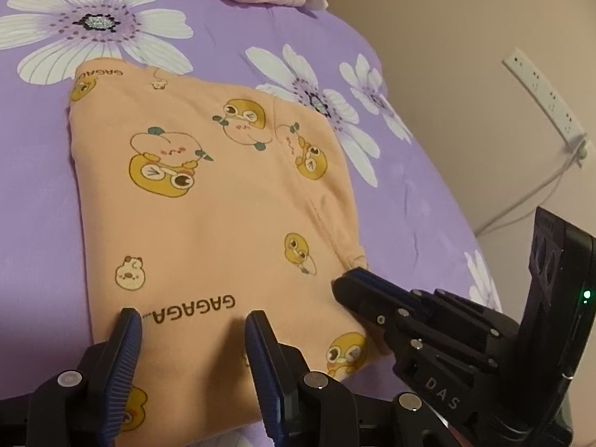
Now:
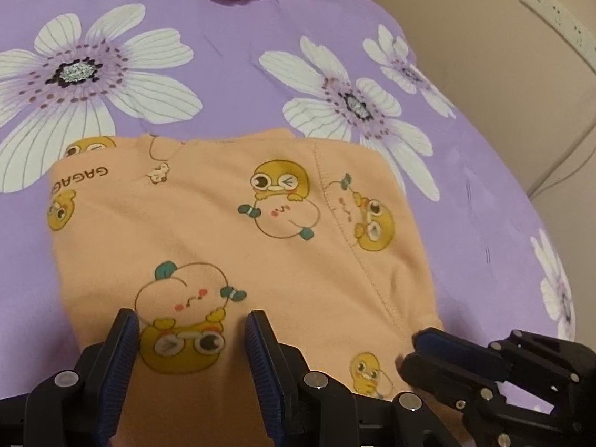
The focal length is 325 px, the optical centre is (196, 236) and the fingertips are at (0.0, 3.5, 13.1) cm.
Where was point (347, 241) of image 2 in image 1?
[289, 164]
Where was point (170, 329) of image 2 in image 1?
[155, 163]
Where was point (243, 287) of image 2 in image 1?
[211, 155]
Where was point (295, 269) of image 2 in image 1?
[247, 163]
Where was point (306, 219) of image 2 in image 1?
[261, 138]
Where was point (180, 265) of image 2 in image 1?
[167, 131]
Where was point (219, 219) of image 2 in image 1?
[197, 119]
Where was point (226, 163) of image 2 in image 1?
[208, 92]
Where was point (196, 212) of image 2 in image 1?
[182, 111]
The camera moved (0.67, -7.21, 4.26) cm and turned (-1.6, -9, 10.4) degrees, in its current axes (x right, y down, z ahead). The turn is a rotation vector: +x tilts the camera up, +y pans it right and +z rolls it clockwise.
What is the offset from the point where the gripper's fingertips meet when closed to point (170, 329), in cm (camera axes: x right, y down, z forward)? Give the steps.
In image 1: (155, 163)
Lens distortion: small
Corrected for the turn = (155, 163) rotated by (1.6, 9, -10.4) degrees = (193, 158)
Parallax in y = 158 - 329 = -171 px
Pixels from centre = 158 - 236 = -78 px
Depth = (focal length * move down - pixels from centre * move ahead) / parallax = (325 * (-7.21) - (-78) * 4.26) / (-171) = (-2343.25 - (-332.28)) / (-171) = -2010.97 / (-171) = 11.8 cm
Right of the camera = (x - centre x) * depth / focal length = (170 - 196) * 11.8 / 325 = -0.9 cm
Down from the camera = (y - centre y) * depth / focal length = (329 - 236) * 11.8 / 325 = 3.4 cm
From the fingertips = (right, down, depth) - fingertips = (-0.9, 3.4, 11.8) - (0.0, 3.5, 13.1) = (-0.9, -0.1, -1.3) cm
Between the fingers? yes
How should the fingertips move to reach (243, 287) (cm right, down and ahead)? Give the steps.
In image 1: (211, 155)
Lens distortion: small
Corrected for the turn = (211, 155) rotated by (1.6, 9, -10.4) degrees = (247, 138)
Parallax in y = 138 - 287 = -149 px
Pixels from centre = 138 - 236 = -98 px
Depth = (focal length * move down - pixels from centre * move ahead) / parallax = (325 * (-7.21) - (-98) * 4.26) / (-149) = (-2343.25 - (-417.48)) / (-149) = -1925.77 / (-149) = 12.9 cm
Right of the camera = (x - centre x) * depth / focal length = (243 - 196) * 12.9 / 325 = 1.9 cm
Down from the camera = (y - centre y) * depth / focal length = (287 - 236) * 12.9 / 325 = 2.0 cm
From the fingertips = (right, down, depth) - fingertips = (1.9, 2.0, 12.9) - (0.0, 3.5, 13.1) = (1.9, -1.5, -0.2) cm
Between the fingers? maybe
